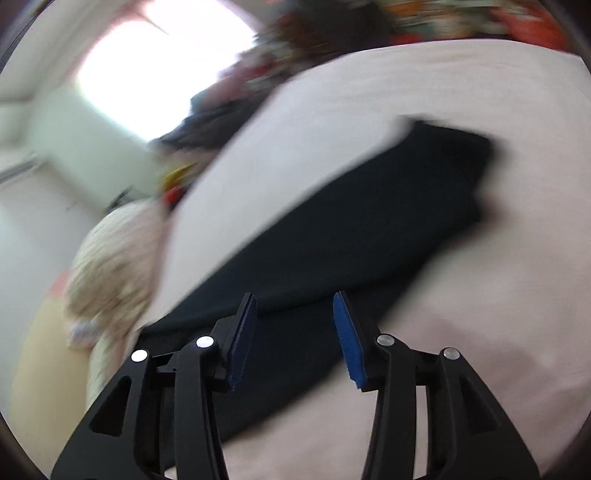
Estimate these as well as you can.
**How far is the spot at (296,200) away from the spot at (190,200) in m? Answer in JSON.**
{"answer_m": 0.90}

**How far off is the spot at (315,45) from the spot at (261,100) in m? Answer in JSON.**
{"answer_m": 0.65}

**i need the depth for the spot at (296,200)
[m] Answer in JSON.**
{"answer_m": 0.35}

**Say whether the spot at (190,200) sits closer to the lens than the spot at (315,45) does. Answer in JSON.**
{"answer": true}

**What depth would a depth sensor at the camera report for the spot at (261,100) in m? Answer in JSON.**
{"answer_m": 1.53}

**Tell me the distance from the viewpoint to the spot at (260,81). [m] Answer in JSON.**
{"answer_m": 1.66}

